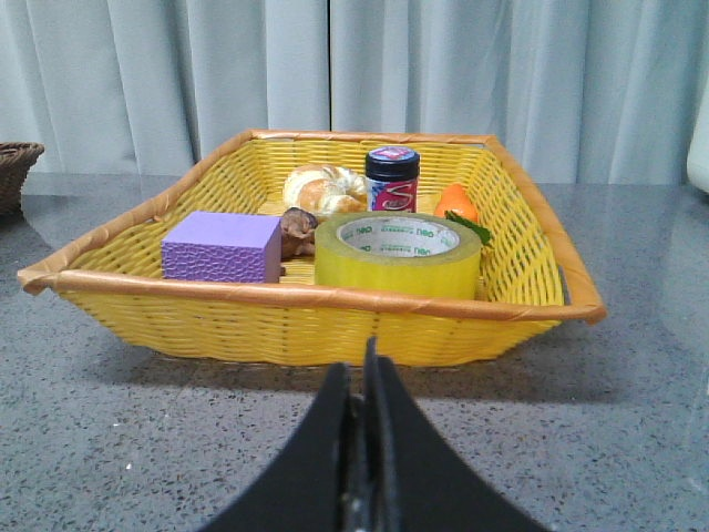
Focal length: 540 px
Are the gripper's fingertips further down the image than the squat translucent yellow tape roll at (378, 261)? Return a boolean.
True.
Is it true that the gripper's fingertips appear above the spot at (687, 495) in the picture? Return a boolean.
True.
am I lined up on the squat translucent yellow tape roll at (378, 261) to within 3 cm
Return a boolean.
false
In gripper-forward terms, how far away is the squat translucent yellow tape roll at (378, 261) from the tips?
It's 200 mm.
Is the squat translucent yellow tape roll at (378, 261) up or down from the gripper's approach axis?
Move the gripper down.
